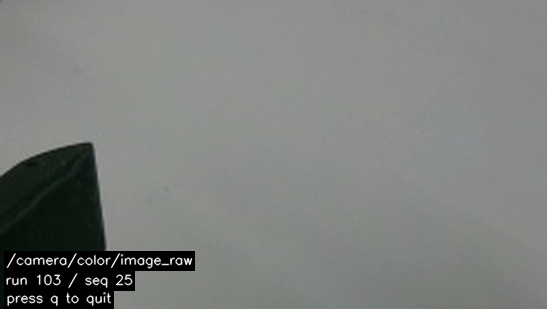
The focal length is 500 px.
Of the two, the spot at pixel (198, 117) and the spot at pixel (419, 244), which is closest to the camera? the spot at pixel (419, 244)
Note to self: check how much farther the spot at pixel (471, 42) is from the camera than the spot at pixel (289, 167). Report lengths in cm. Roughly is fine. about 4 cm
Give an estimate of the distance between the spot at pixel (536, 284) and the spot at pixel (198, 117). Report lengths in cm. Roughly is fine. about 14 cm
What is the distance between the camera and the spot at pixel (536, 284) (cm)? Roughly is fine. about 16 cm
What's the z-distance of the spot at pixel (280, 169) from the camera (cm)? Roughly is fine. about 19 cm
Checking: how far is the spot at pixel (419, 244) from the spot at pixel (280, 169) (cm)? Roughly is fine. about 6 cm
